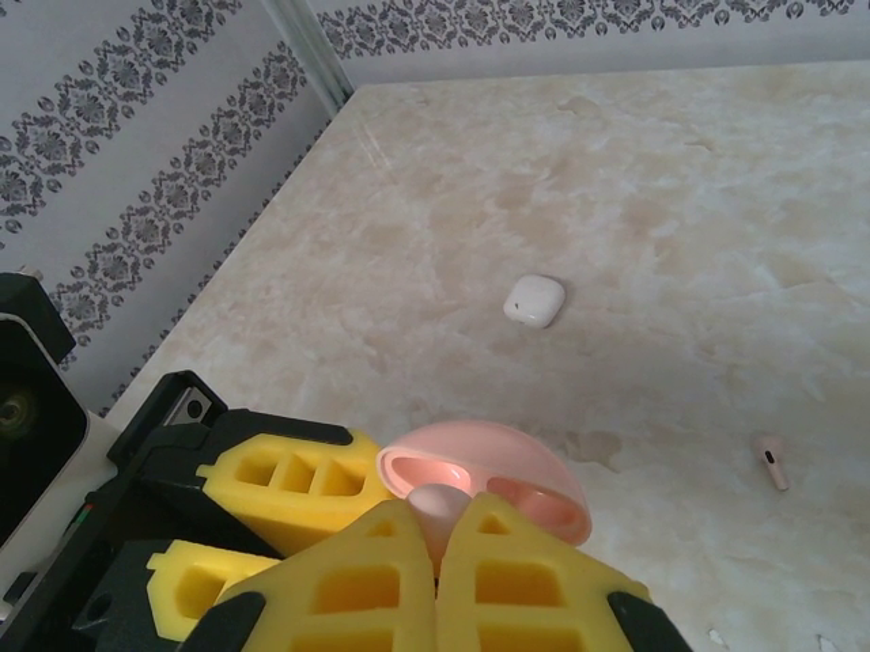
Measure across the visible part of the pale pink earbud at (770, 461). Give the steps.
Actual size ≈ 3.0 cm
Edge pixels: (767, 435), (774, 484)
Size in the image = sqrt((774 - 767)^2 + (484 - 435)^2) = 49 px
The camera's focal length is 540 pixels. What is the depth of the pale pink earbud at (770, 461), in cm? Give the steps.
Distance from the camera = focal length * actual size / size in the image = 540 * 3.0 / 49 = 33.1 cm
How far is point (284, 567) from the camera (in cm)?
7.0
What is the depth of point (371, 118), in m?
0.744
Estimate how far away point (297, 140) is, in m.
0.820
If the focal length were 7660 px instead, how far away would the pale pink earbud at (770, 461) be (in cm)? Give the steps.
Distance from the camera = focal length * actual size / size in the image = 7660 * 3.0 / 49 = 469.0 cm
